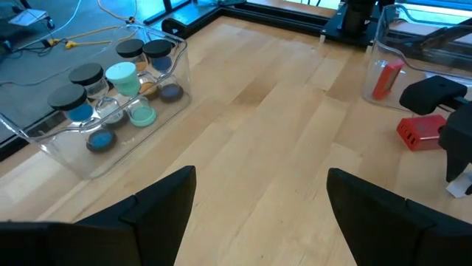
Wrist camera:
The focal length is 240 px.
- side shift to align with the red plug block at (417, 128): Right 25 cm
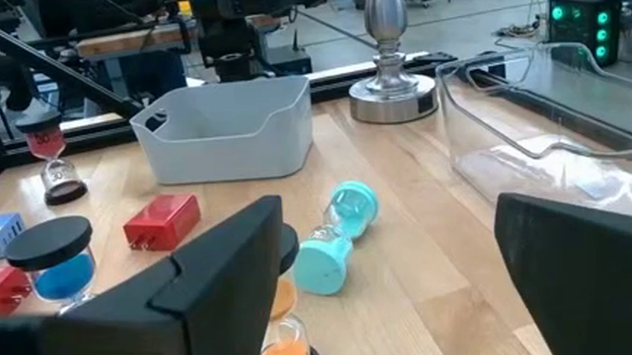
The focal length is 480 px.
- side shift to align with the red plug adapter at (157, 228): Left 18 cm
